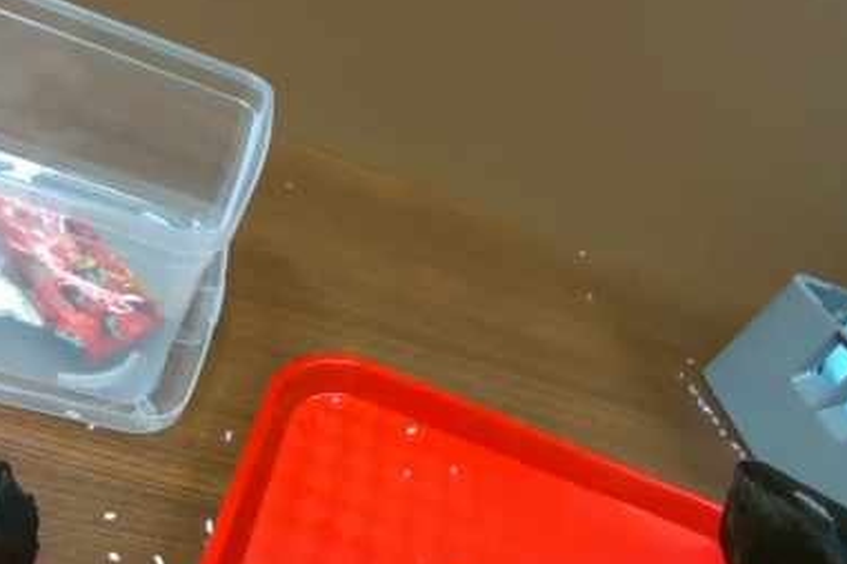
Point the gripper at the red tray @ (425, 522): going by the camera picture, up or down?
Answer:
Down.
Which way to the red tray from the tool tip, left or right?
Answer:
Right.
What's the forward offset of the red tray from the fingertips along the tool axis?
Answer:
Roughly 0.163 metres.
